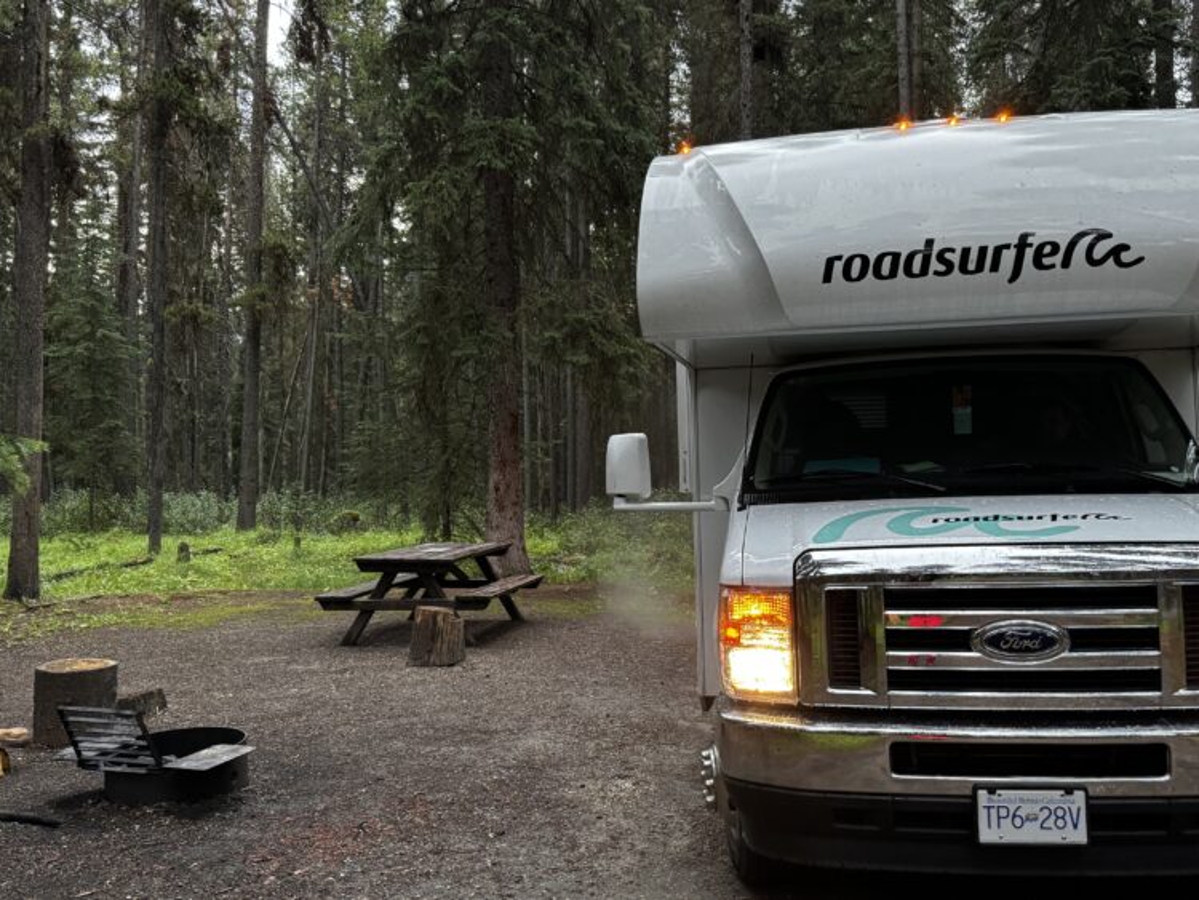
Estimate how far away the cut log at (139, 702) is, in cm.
681.2
